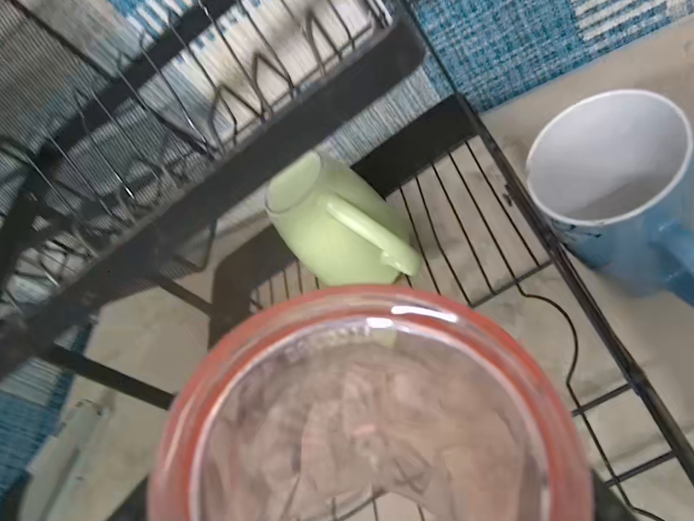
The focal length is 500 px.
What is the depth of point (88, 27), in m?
0.483
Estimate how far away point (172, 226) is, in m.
0.201
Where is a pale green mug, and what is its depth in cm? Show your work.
Pixel: (336, 222)
Edge pixels: (305, 264), (377, 194)
Apparent size = √((377 - 305)² + (264 - 194)²) = 100 px
Actual size ≈ 7.9 cm
Depth = focal length · actual size / apparent size = 500 · 7.9 / 100 = 39.5 cm
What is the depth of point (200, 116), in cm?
55.7
